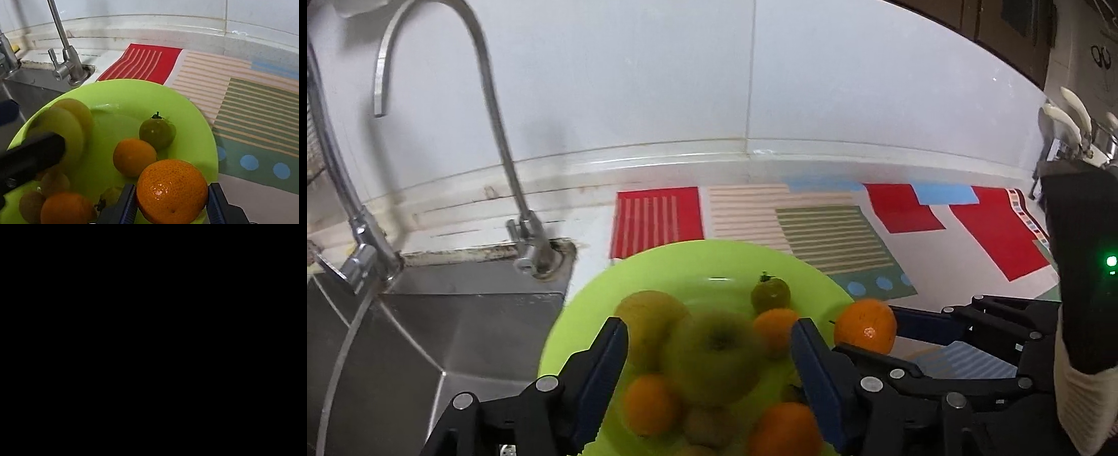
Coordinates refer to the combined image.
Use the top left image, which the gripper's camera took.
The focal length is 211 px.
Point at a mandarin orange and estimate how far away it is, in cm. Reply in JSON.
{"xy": [172, 192], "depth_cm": 10.1}
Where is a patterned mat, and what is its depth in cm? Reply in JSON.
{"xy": [268, 122], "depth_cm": 20.5}
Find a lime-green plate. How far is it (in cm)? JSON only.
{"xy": [196, 116], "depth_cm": 19.1}
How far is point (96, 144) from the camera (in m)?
0.20
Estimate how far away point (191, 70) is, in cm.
26.7
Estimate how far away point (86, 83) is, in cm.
28.8
